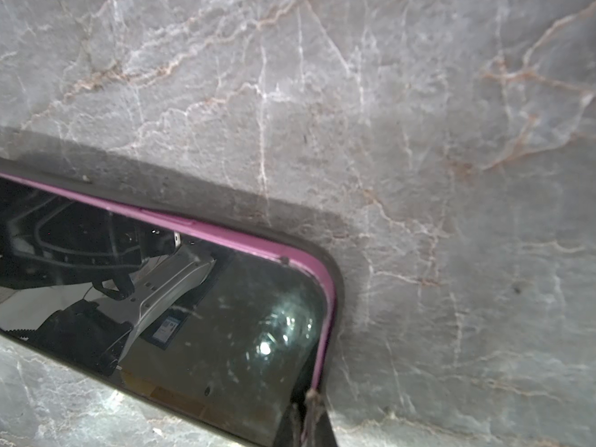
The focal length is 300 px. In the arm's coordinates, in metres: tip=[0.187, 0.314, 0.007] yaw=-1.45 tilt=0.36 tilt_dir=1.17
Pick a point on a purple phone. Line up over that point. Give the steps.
Purple phone: at (191, 308)
Spot straight below the gripper: (304, 407)
Offset right in the picture ≈ -0.040 m
Offset up in the picture ≈ 0.028 m
Picture right, in the arm's axes = (cos(yaw), sin(yaw)) = (cos(-1.45), sin(-1.45)) = (0.121, -0.993)
Picture up, in the arm's axes = (-sin(yaw), cos(yaw)) = (0.993, 0.121)
Move = offset right · picture right + offset up · picture up = -0.040 · (0.121, -0.993) + 0.028 · (0.993, 0.121) = (0.023, 0.043) m
New position = tip + move = (0.187, 0.314) + (0.023, 0.043) = (0.210, 0.357) m
Length of the move = √(0.023² + 0.043²) = 0.049 m
Lined up before the move (within 0.02 m)? 0.049 ≥ 0.02, so no
